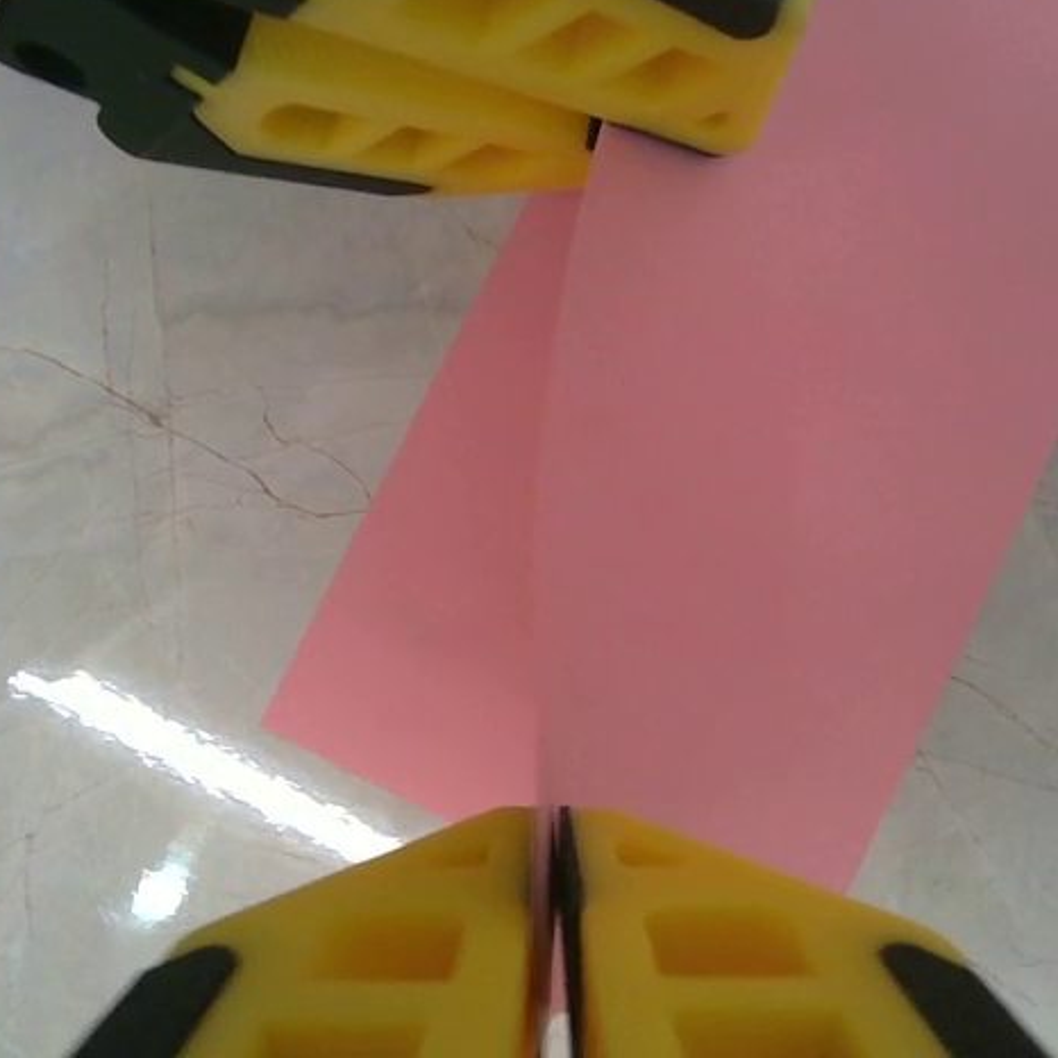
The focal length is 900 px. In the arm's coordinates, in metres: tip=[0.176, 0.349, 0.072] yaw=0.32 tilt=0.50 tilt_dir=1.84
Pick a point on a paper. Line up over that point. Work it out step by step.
Paper: at (407, 682)
Where the gripper would land: (544, 732)
Error right in the picture ≈ -0.023 m
Error up in the picture ≈ 0.009 m
Picture right, in the arm's axes = (cos(yaw), sin(yaw)) = (cos(0.32), sin(0.32)) = (0.949, 0.315)
Picture up, in the arm's axes = (-sin(yaw), cos(yaw)) = (-0.315, 0.949)
Move = error right * picture right + error up * picture up = -0.023 * (0.949, 0.315) + 0.009 * (-0.315, 0.949) = (-0.025, 0.001) m
Goal = tip + move = (0.176, 0.349) + (-0.025, 0.001) = (0.151, 0.350) m
Length of the move = sqrt((-0.025)^2 + 0.001^2) = 0.025 m
Lined up before the move (within 0.02 m)? 0.025 >= 0.02, so no
